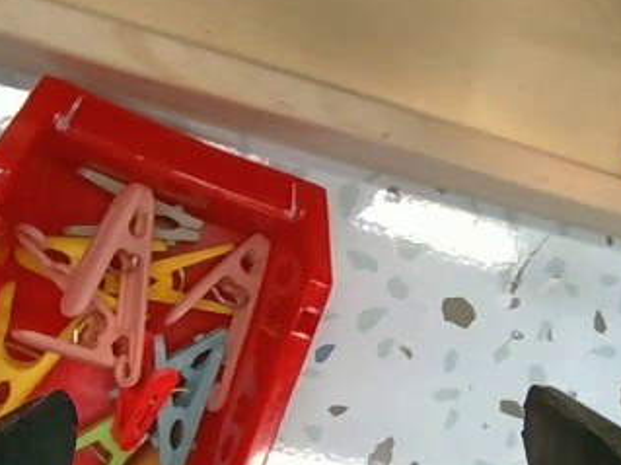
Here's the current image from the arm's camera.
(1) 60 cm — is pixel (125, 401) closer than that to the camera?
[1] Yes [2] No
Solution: 1
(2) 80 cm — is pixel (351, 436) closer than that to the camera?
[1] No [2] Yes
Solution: 2
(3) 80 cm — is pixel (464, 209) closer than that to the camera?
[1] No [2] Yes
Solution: 2
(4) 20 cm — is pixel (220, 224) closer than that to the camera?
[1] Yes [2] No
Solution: 2
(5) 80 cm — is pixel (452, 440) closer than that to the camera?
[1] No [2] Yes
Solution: 2
